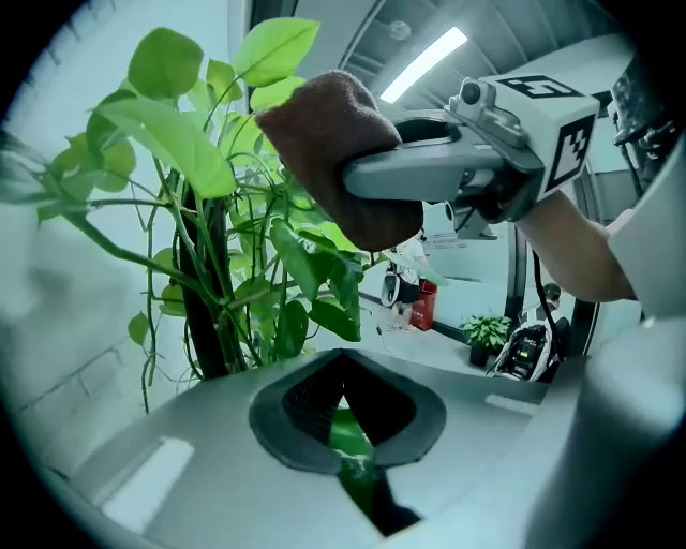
### So how far away from us is point column 442, row 345 in this picture?
A) 1.83 m B) 1.01 m
A

### Distance between point column 442, row 345 and point column 334, row 120 please
A) 2.45 m B) 3.97 m C) 6.43 m
A

### Of the two, point column 490, row 251 and point column 359, row 238, which one is farther back?
A) point column 490, row 251 B) point column 359, row 238
A

### I want to know how far point column 359, row 238 is from point column 490, row 251.
A) 1.31 m B) 2.32 m
B

### Estimate the distance between the camera and point column 477, row 252.
A) 0.28 m B) 1.74 m C) 0.51 m D) 0.94 m
B

### Tell me the distance from the viewpoint to point column 428, row 133.
A) 0.24 m B) 0.05 m C) 0.52 m D) 0.11 m
D

